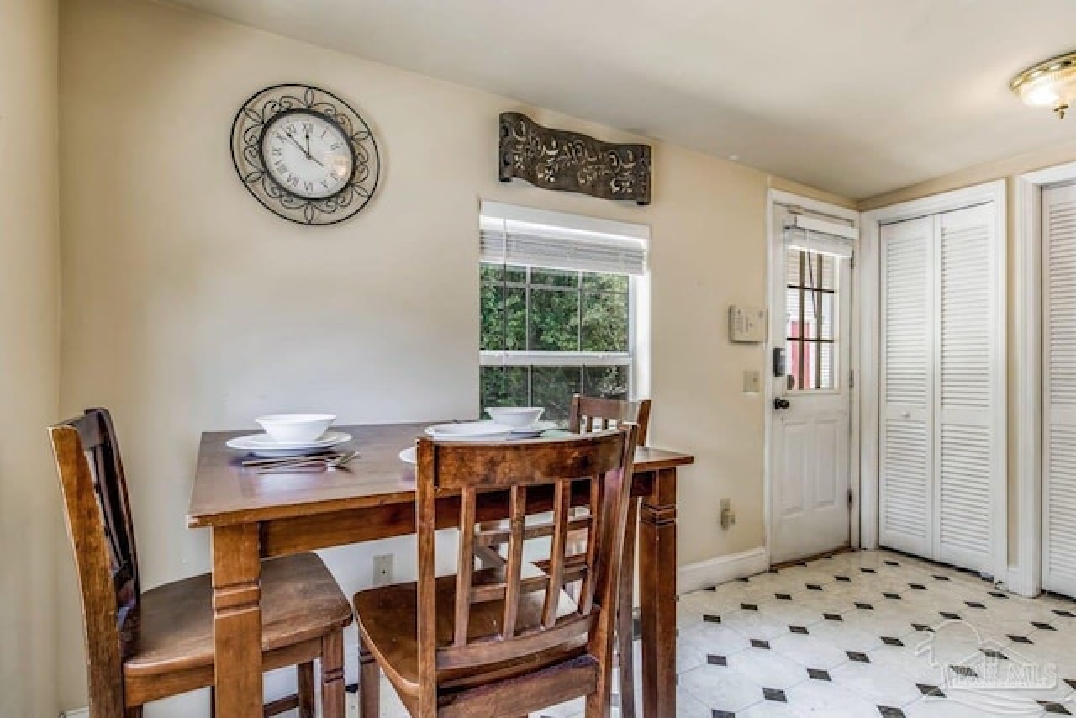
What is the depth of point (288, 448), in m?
1.387
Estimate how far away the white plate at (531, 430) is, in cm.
161.8
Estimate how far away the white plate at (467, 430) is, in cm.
156.2
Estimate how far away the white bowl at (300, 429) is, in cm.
142.0
